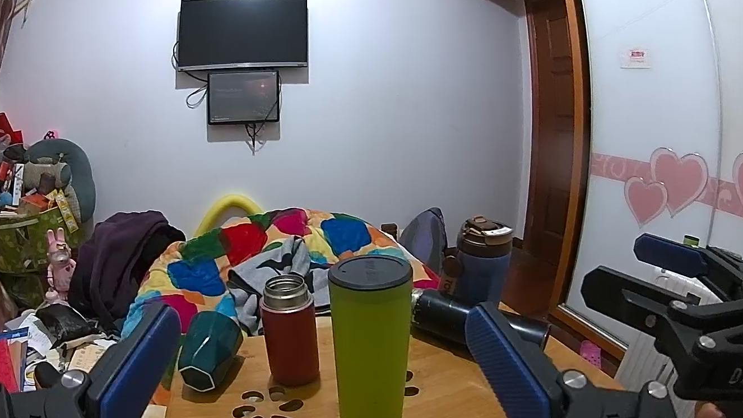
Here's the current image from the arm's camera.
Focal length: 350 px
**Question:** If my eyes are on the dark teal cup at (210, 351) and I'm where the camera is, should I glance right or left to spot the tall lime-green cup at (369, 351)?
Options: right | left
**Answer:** right

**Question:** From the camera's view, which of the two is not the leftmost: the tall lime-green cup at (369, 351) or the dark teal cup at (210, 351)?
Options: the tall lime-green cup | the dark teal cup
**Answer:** the tall lime-green cup

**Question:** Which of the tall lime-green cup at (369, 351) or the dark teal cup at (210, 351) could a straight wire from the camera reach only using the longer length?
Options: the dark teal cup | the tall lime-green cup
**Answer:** the dark teal cup

